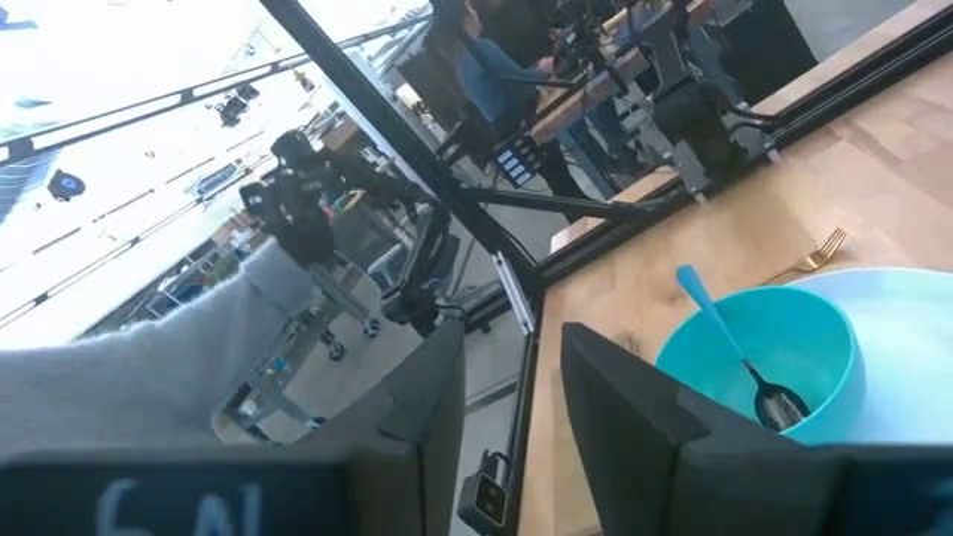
The range from the camera to the spoon at (739, 358) is 42.9 cm.
In the gripper's frame, the spoon at (739, 358)'s up/down displacement from the approach line is 17.0 cm down.
The lateral move that lines the hand up with the spoon at (739, 358) is 22.8 cm right.
